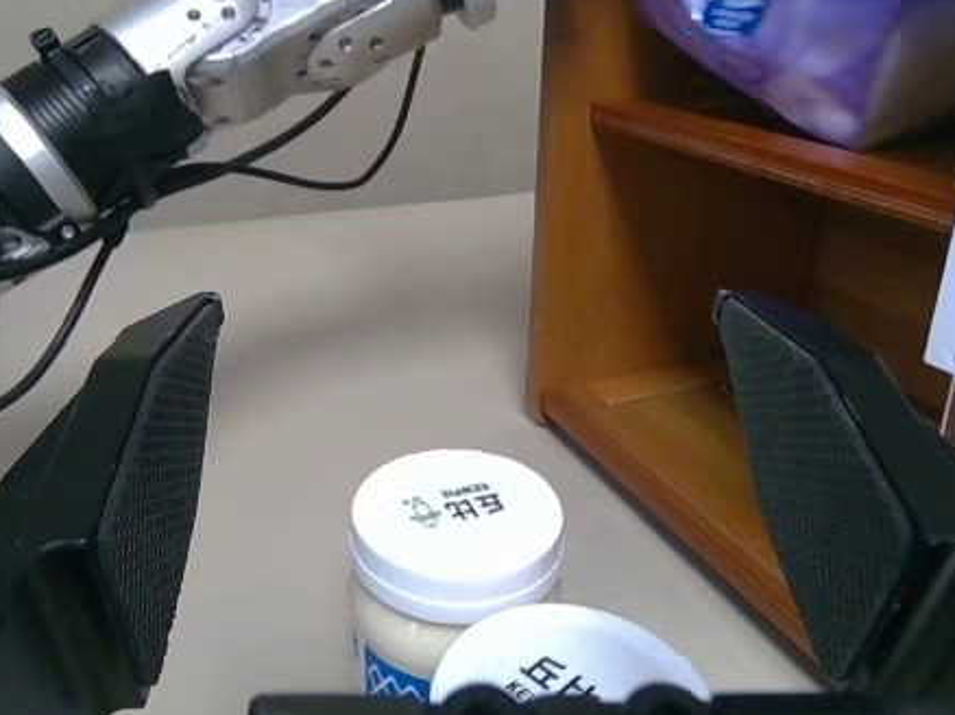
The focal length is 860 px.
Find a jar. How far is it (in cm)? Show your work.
Pixel: (452, 528)
Edge pixels: (354, 573), (557, 578)
Apparent size = √((557 - 354)² + (578 - 573)²) = 203 px
Real size ≈ 5.4 cm
Distance from the camera = focal length × real size / apparent size = 860 × 5.4 / 203 = 22.9 cm
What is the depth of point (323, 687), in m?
0.295
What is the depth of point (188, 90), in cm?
30.5
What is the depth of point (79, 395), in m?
0.082
